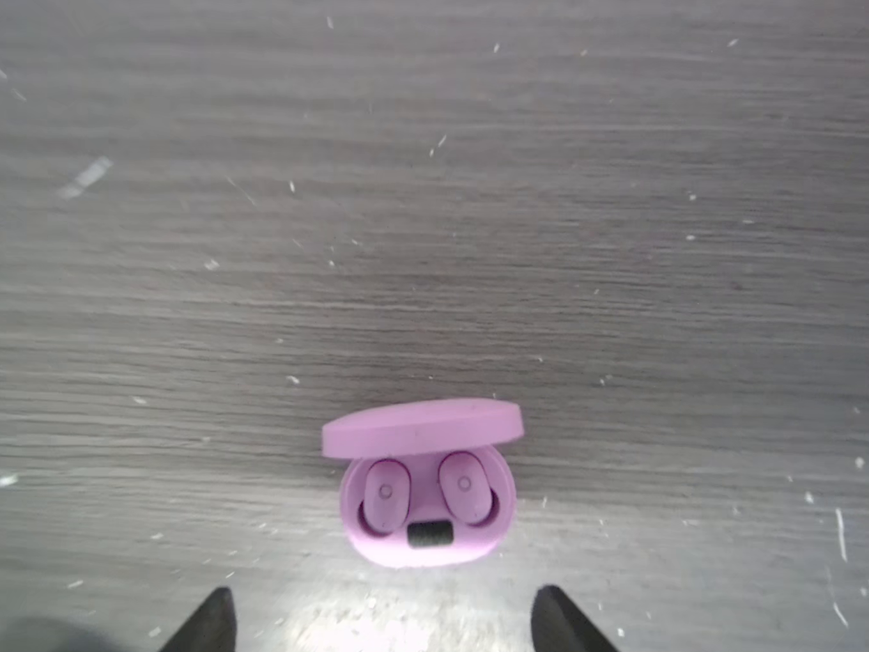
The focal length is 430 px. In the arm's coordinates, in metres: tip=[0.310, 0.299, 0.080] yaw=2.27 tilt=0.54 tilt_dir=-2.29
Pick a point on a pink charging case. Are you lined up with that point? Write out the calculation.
Pink charging case: at (425, 500)
Going straight down, the gripper lands at: (407, 545)
Offset right in the picture ≈ 0.006 m
Offset up in the picture ≈ 0.012 m
Picture right, in the arm's axes = (cos(yaw), sin(yaw)) = (cos(2.27), sin(2.27)) = (-0.644, 0.765)
Picture up, in the arm's axes = (-sin(yaw), cos(yaw)) = (-0.765, -0.644)
Move = offset right * picture right + offset up * picture up = 0.006 * (-0.644, 0.765) + 0.012 * (-0.765, -0.644) = (-0.013, -0.003) m
New position = tip + move = (0.310, 0.299) + (-0.013, -0.003) = (0.297, 0.296) m
Length of the move = sqrt((-0.013)^2 + (-0.003)^2) = 0.013 m
Lined up (within 0.02 m)? 0.013 < 0.02, so yes
